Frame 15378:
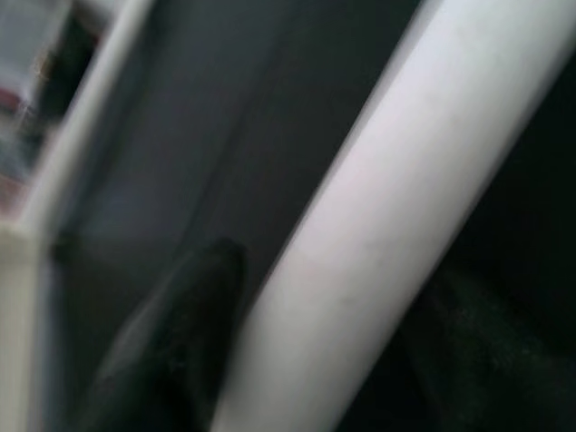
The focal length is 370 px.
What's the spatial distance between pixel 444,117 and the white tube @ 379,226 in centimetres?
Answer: 2.5
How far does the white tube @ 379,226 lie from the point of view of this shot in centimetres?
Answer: 7.1
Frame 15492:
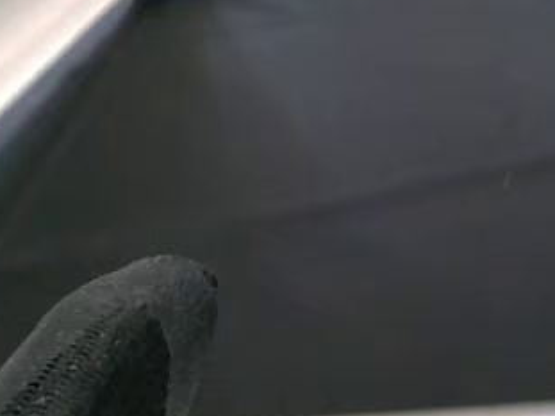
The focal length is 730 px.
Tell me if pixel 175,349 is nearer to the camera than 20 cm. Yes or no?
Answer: yes
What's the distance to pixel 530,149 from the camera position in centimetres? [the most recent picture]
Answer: 28.2
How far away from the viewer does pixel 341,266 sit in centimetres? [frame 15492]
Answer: 25.4
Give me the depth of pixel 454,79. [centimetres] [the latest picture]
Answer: 35.2
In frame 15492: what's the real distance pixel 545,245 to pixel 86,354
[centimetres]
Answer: 19.8
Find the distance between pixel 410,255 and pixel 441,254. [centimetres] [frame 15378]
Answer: 0.8
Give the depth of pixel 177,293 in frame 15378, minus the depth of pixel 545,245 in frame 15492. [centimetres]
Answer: -16.9
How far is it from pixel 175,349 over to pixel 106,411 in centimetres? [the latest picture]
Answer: 1.8
